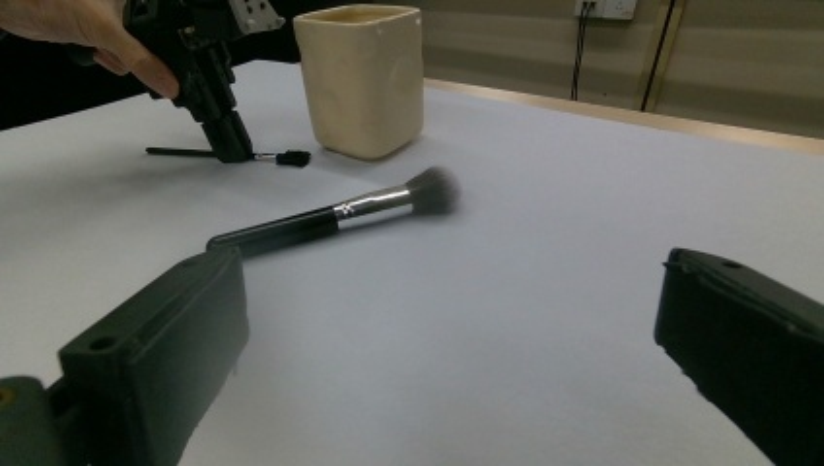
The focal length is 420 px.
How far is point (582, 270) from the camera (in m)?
0.234
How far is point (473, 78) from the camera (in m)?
1.634
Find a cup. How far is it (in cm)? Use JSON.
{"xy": [358, 39], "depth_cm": 29.7}
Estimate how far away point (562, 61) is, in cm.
142.6
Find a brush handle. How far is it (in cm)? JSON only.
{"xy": [309, 226], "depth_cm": 26.4}
